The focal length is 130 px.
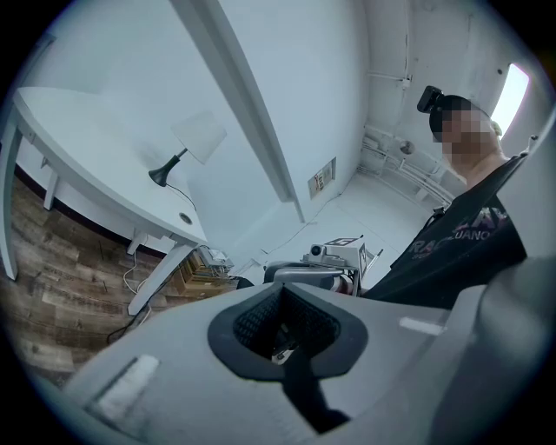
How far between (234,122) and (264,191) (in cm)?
70.5

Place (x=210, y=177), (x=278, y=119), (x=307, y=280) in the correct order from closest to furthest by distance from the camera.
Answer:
1. (x=307, y=280)
2. (x=278, y=119)
3. (x=210, y=177)

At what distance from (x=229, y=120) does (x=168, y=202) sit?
0.676m

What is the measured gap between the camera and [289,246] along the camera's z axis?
6.684 ft

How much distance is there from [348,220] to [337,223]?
204 mm

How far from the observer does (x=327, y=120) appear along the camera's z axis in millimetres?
1057

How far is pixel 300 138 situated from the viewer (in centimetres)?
101.0

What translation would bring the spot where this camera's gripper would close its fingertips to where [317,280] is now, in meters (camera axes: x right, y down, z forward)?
(0.034, 0.013, 0.022)

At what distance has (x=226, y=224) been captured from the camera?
127.2 centimetres

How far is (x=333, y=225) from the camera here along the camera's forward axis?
2.040 meters

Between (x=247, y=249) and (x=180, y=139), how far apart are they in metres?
1.484

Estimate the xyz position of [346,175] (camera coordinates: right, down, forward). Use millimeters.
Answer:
(1159, -759, 2063)

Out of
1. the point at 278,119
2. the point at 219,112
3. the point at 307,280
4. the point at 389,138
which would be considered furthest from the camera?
the point at 389,138

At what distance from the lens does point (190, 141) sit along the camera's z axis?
38.9 centimetres

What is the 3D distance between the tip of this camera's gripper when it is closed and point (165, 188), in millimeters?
639

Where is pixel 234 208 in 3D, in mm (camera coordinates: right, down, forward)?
(-419, -105, 1222)

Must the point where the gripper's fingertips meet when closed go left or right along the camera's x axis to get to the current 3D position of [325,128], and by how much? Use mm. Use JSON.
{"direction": "right", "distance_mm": 450}

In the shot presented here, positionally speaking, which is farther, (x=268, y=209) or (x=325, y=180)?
(x=325, y=180)

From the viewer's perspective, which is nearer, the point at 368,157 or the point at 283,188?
the point at 283,188

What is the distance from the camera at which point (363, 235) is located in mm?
1843

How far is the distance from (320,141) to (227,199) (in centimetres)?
106.2

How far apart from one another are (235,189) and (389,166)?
234.1cm

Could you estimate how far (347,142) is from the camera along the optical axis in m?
1.483

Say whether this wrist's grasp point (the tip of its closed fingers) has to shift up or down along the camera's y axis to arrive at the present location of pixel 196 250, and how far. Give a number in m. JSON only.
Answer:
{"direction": "down", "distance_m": 0.237}

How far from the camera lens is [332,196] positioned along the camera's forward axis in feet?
7.148

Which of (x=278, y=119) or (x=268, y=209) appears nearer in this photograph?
(x=278, y=119)

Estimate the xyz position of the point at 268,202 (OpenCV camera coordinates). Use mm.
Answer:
(-112, -193, 1474)
